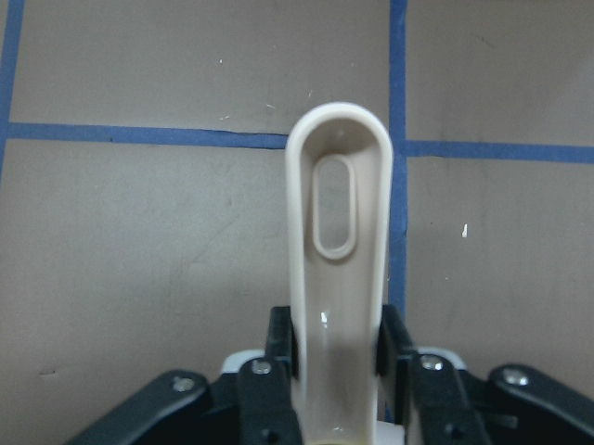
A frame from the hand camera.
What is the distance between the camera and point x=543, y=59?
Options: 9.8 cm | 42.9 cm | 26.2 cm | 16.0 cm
26.2 cm
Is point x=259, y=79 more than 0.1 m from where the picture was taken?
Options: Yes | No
Yes
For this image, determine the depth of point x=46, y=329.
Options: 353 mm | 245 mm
245 mm
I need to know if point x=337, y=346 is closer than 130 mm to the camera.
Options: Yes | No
No
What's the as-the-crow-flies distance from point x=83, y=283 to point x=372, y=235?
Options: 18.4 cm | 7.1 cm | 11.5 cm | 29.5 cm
18.4 cm
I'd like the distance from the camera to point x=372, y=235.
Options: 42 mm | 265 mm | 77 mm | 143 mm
143 mm
